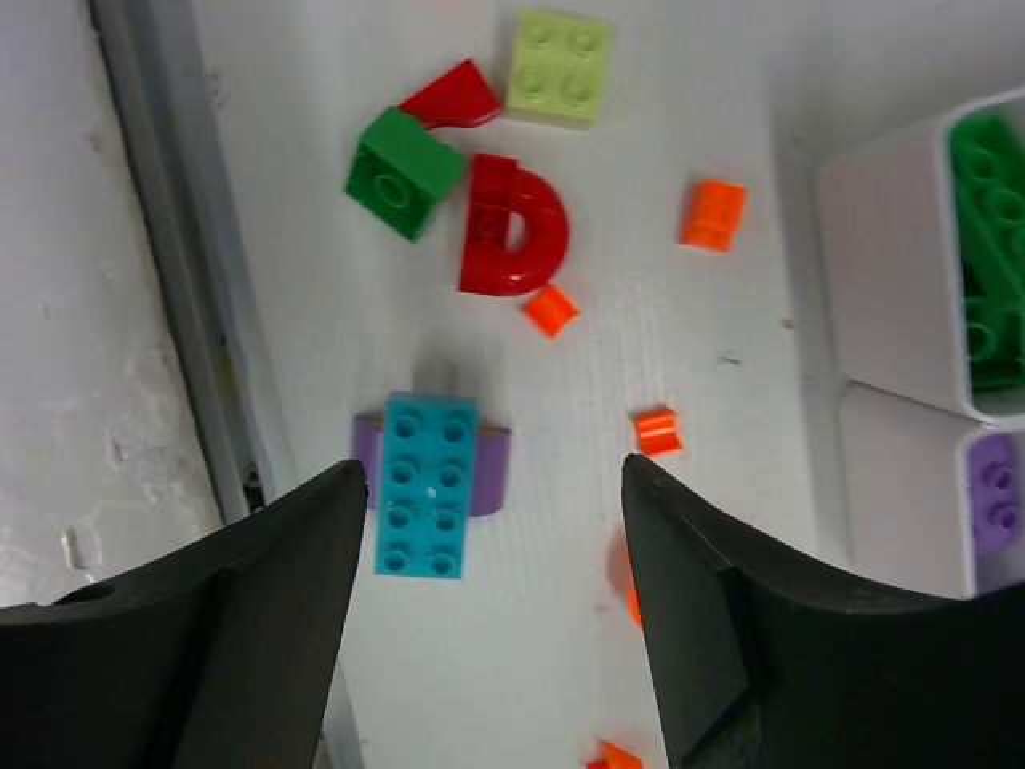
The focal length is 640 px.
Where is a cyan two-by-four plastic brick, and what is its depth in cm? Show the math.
Pixel: (428, 452)
Opposite edges: (418, 575), (433, 396)
Span in the image = sqrt((433 - 418)^2 + (575 - 396)^2) = 180 px
True span ≈ 6.4 cm
Distance from the camera = focal length * true span / span in the image = 640 * 6.4 / 180 = 22.8 cm
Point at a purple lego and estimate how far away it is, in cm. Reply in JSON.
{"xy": [990, 455], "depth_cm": 23.0}
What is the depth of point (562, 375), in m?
0.255
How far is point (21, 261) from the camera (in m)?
0.230
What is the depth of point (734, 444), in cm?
26.6
